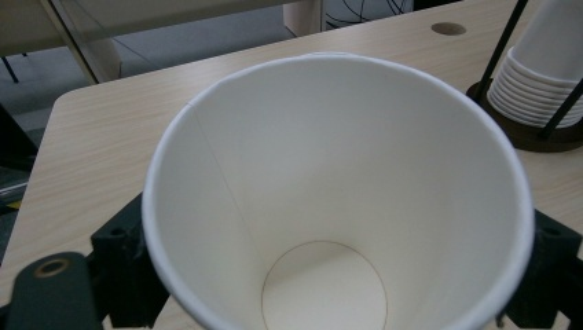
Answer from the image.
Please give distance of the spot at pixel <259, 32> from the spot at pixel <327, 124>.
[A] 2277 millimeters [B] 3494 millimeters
A
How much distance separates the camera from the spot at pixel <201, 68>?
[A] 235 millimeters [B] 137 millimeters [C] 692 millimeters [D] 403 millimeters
D
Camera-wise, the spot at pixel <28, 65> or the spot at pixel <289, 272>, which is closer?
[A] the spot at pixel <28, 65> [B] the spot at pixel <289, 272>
B
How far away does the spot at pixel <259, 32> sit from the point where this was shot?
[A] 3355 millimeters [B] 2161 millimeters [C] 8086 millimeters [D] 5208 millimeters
B
